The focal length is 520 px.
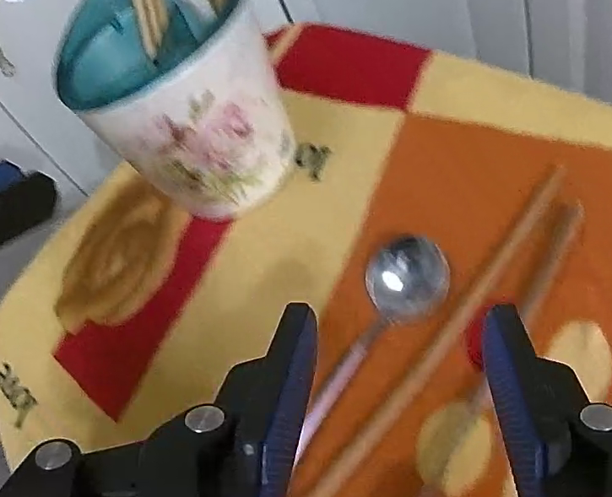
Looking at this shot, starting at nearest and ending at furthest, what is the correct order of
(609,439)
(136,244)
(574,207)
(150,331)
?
1. (609,439)
2. (574,207)
3. (150,331)
4. (136,244)

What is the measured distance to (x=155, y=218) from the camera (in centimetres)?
34.8

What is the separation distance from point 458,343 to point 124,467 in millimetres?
182

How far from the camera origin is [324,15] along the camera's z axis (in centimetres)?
81.7

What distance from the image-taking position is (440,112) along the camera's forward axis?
0.302 metres

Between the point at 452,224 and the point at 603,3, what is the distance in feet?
1.374

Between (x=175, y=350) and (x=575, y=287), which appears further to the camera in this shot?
(x=175, y=350)

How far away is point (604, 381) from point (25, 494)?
21.1 cm

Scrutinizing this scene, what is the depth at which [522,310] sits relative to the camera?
218 millimetres

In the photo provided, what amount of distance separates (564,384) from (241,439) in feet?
0.202

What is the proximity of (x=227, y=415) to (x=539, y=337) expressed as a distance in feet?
0.570

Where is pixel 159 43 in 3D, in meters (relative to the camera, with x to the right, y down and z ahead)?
(-0.094, -0.122, 0.295)

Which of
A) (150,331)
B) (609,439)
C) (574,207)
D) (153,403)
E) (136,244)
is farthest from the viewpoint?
(136,244)

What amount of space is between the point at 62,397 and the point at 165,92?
201 millimetres

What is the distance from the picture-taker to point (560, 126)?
264 mm

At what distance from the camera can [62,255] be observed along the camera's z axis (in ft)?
1.202

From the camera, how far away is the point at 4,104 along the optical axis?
1.868 ft

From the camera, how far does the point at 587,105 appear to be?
0.263m

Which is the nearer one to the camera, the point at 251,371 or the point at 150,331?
the point at 251,371

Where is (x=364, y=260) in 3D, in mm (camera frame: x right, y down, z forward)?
(30, 6, 270)

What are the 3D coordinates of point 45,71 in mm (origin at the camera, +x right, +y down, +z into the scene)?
(-351, -217, 594)

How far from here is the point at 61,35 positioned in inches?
23.22

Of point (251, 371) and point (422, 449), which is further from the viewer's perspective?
point (422, 449)
